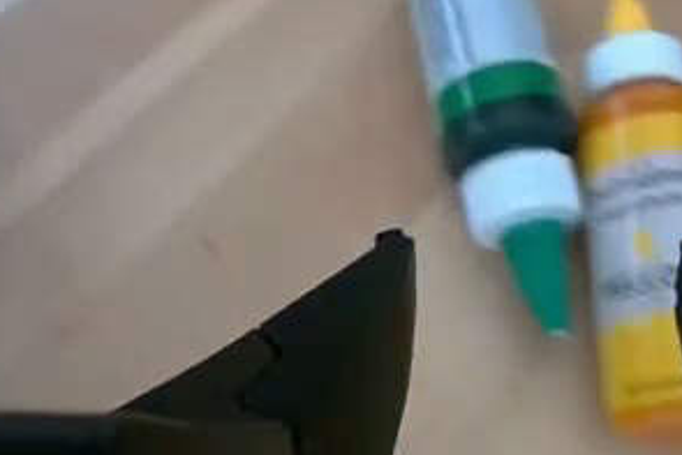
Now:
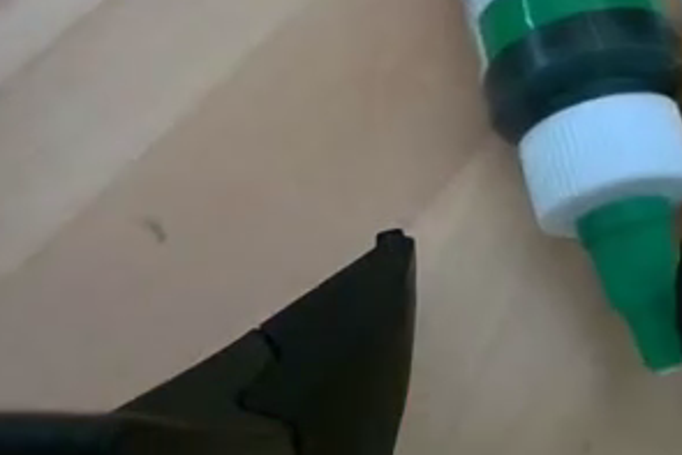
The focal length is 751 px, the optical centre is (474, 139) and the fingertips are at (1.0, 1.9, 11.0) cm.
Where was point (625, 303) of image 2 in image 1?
[533, 296]
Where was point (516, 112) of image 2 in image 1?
[459, 162]
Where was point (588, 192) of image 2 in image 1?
[505, 218]
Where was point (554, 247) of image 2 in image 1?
[492, 258]
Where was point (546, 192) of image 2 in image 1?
[479, 218]
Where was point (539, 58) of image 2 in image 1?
[474, 127]
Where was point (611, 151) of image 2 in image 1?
[521, 190]
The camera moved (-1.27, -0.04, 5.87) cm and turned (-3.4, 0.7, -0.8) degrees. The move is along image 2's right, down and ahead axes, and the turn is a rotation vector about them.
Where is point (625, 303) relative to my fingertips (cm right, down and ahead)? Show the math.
Same point in image 1: (533, 296)
Lens distortion: small
With the camera's turn undone = (533, 296) rotated by (3.4, -0.7, 0.8) degrees = (521, 251)
Disparity in x = 521 - 625 = -104 px
Pixels from centre = 521 - 474 = 47 px
Depth = (focal length * move right - pixels from centre * move ahead) / disparity = (751 * (-1.27) - 47 * 5.87) / (-104) = (-953.77 - 275.89) / (-104) = -1229.66 / (-104) = 11.8 cm
Right of the camera = (x - centre x) * depth / focal length = (625 - 474) * 11.8 / 751 = 2.4 cm
Down from the camera = (y - centre y) * depth / focal length = (303 - 139) * 11.8 / 751 = 2.6 cm
Offset = (right, down, depth) - fingertips = (2.4, 2.6, 11.8) - (1.0, 1.9, 11.0) = (1.4, 0.7, 0.8) cm
Between the fingers? maybe
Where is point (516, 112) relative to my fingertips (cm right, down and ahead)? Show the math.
Same point in image 1: (459, 162)
Lens distortion: small
With the camera's turn undone = (459, 162) rotated by (3.4, -0.7, 0.8) degrees = (450, 117)
Disparity in x = 450 - 516 = -66 px
Pixels from centre = 450 - 474 = -24 px
Depth = (focal length * move right - pixels from centre * move ahead) / disparity = (751 * (-1.27) - (-24) * 5.87) / (-66) = (-953.77 - (-140.88)) / (-66) = -812.89 / (-66) = 12.3 cm
Right of the camera = (x - centre x) * depth / focal length = (516 - 474) * 12.3 / 751 = 0.7 cm
Down from the camera = (y - centre y) * depth / focal length = (112 - 139) * 12.3 / 751 = -0.4 cm
Offset = (right, down, depth) - fingertips = (0.7, -0.4, 12.3) - (1.0, 1.9, 11.0) = (-0.3, -2.3, 1.3) cm
Between the fingers? no
